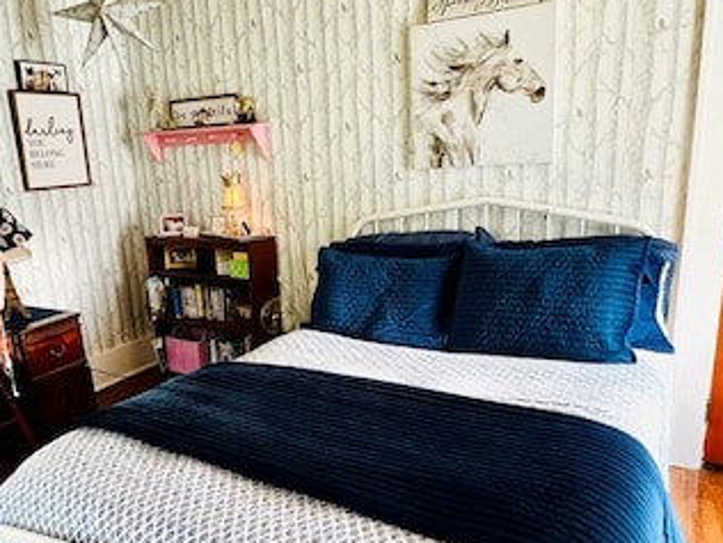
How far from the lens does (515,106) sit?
264cm

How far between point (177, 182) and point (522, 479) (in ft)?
9.77

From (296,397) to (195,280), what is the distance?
6.04 feet

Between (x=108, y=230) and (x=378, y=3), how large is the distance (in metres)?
2.09

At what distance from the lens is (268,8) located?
123 inches

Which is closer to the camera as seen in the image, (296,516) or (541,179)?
(296,516)

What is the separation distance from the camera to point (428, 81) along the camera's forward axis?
2.78 metres

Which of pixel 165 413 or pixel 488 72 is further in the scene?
pixel 488 72

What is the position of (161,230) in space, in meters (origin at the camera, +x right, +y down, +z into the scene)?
(-1.25, -0.25, 3.72)

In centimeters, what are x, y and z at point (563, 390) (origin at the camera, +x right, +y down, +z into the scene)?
(59, 36, 184)

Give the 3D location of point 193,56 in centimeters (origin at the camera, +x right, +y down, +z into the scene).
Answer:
(-96, -120, 343)

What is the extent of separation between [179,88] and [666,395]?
2.93 metres

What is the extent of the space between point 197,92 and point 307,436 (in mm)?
2548

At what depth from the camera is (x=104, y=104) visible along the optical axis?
142 inches

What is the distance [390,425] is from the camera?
5.23 feet

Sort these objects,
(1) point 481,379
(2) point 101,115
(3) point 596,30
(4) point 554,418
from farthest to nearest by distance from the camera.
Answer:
(2) point 101,115, (3) point 596,30, (1) point 481,379, (4) point 554,418

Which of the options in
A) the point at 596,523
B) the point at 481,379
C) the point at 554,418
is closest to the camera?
the point at 596,523

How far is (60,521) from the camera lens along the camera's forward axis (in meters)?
1.28

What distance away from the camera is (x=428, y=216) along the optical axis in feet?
9.56

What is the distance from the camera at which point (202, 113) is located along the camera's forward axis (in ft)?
11.2

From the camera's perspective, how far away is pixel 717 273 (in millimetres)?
2446

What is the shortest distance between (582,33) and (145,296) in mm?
2956

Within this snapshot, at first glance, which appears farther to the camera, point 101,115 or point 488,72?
point 101,115
